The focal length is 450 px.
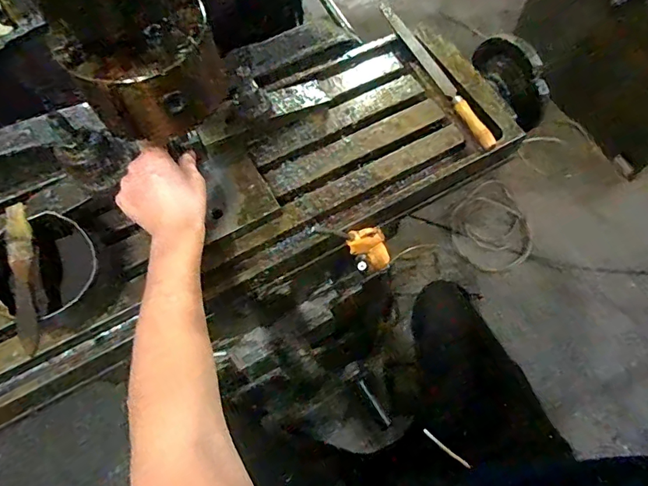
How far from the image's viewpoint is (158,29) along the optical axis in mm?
378

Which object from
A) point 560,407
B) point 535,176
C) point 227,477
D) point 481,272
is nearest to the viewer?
point 227,477

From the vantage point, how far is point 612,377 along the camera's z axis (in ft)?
4.263

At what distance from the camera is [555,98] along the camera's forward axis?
5.835 ft

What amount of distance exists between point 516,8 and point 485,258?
1.332 metres

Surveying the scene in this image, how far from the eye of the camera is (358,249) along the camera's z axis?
1.791 ft

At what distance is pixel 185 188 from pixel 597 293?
1421mm

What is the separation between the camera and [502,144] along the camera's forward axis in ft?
1.820

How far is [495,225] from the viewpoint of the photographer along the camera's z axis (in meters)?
1.456

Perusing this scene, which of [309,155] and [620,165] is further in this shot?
[620,165]

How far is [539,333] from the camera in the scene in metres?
1.353

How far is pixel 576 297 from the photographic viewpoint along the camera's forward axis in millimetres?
1402

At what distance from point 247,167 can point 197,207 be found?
10.3cm

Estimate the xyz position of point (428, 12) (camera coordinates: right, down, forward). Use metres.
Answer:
(0.487, -1.072, 2.055)

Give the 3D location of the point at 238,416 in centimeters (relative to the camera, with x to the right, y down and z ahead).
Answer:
(-11.2, 22.9, 60.2)

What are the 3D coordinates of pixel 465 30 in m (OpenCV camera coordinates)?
(0.678, -1.015, 2.099)

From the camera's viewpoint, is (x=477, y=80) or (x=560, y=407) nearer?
(x=477, y=80)

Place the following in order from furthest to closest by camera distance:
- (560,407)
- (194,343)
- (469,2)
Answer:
1. (469,2)
2. (560,407)
3. (194,343)

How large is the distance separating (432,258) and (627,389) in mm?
713

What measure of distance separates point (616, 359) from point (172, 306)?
1.432m

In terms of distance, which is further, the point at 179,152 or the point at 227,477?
the point at 179,152

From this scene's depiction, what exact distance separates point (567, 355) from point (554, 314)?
0.128 metres

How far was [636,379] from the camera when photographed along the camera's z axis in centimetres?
129.8
